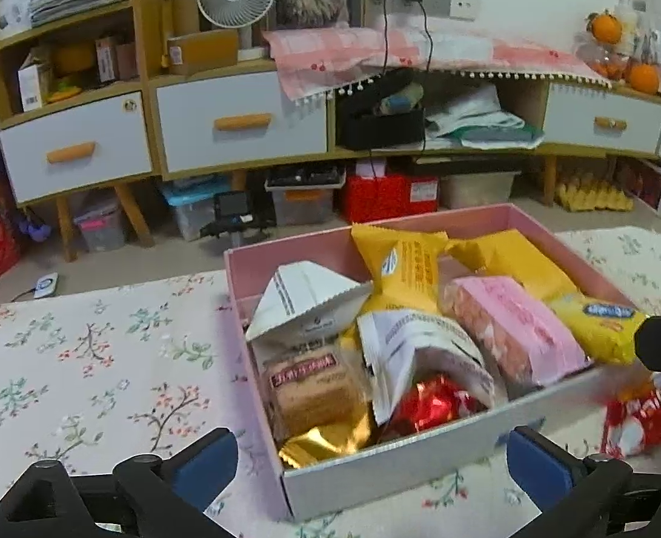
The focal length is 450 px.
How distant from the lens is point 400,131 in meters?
0.983

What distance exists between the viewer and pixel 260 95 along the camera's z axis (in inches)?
35.44

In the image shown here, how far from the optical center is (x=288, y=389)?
0.212 m

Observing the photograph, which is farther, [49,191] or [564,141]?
[564,141]

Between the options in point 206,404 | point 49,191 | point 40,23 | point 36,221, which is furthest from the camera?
point 36,221

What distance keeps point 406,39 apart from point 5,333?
94.9 cm

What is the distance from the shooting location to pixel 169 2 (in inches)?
33.81

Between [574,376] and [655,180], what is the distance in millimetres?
1415

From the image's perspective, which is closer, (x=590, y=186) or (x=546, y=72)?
(x=546, y=72)

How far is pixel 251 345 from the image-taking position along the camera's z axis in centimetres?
25.5

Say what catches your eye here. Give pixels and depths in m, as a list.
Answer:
- floral cloth [70, 366]: 0.295 m
- pink cardboard box [403, 466]: 0.191 m

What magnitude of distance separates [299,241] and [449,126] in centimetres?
80.5

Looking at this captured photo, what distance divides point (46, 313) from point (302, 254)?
9.36 inches

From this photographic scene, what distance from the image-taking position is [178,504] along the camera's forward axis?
7.4cm

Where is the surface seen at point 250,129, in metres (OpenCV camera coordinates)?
(-0.175, -0.302, 0.937)

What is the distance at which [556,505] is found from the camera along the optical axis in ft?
0.222

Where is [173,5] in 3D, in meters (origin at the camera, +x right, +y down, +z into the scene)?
(-0.365, -0.605, 0.860)

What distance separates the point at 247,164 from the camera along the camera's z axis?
98.0 cm
